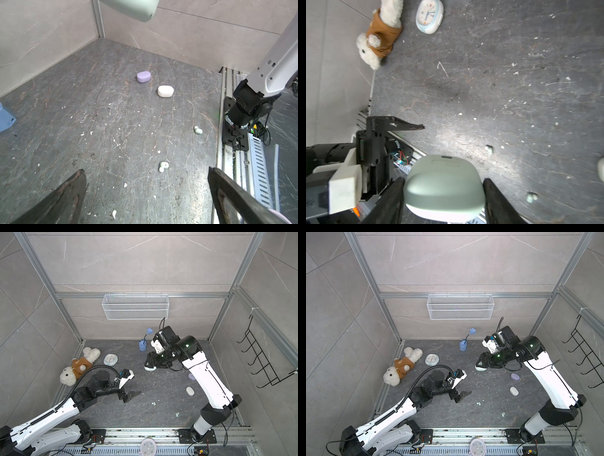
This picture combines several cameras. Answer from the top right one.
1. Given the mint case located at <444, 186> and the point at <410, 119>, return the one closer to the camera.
Closer: the mint case located at <444, 186>
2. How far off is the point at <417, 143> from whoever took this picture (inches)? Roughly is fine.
I'd say 20 inches.
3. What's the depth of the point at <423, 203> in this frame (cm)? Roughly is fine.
It's about 9 centimetres away.
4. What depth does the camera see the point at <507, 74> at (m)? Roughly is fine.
Depth: 0.38 metres.
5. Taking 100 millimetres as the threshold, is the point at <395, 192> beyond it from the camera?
no
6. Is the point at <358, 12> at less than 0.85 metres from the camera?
yes
